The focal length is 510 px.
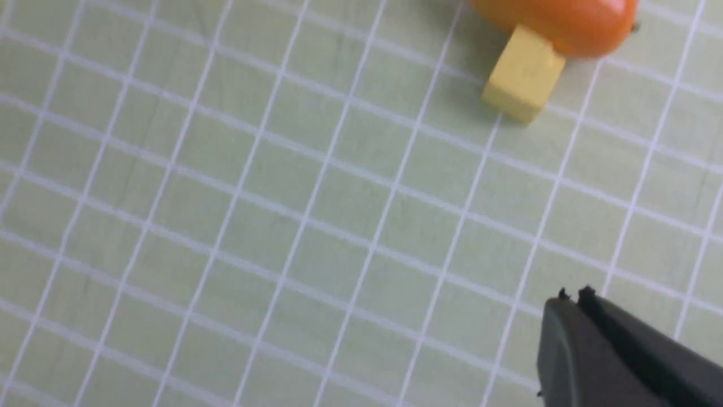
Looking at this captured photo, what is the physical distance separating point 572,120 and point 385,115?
117mm

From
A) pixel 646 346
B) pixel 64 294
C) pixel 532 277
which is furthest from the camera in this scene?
pixel 64 294

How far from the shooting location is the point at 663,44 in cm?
32.1

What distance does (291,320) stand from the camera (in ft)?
1.050

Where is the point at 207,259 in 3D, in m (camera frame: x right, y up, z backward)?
(-0.106, -0.030, -0.329)

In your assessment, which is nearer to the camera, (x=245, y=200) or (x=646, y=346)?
(x=646, y=346)

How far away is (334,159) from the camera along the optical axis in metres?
0.329

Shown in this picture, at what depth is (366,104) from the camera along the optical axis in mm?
330

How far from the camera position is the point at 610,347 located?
0.090 metres

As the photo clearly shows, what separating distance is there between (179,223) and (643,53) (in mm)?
312

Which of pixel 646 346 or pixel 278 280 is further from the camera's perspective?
pixel 278 280

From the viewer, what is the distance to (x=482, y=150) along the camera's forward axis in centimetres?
32.3

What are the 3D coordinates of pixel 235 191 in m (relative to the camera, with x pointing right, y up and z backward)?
(-0.089, 0.014, -0.333)

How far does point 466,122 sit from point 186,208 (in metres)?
0.189

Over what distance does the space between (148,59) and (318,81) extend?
115 mm

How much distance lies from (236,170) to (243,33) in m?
0.091

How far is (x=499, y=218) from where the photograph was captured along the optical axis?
31.8 centimetres

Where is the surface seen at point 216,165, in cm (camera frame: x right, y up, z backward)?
(-10.2, 3.1, -33.5)

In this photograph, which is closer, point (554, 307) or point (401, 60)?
point (554, 307)

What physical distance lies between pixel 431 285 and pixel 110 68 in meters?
0.257

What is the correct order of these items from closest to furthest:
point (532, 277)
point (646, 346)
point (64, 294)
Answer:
point (646, 346) → point (532, 277) → point (64, 294)

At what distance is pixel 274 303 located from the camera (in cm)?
32.2

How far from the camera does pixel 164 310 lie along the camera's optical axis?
12.87 inches
